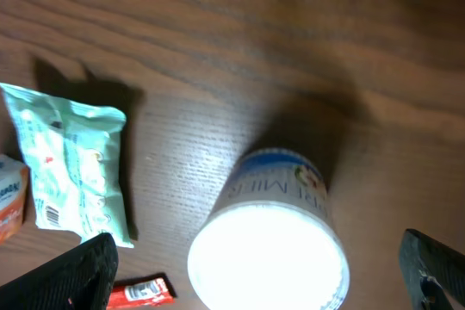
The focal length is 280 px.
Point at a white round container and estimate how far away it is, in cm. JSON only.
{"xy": [268, 262], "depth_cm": 13.5}
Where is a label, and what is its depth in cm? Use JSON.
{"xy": [274, 176], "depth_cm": 15.3}
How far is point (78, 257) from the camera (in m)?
0.076
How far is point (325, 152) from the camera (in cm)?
19.5
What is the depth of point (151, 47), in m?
0.183
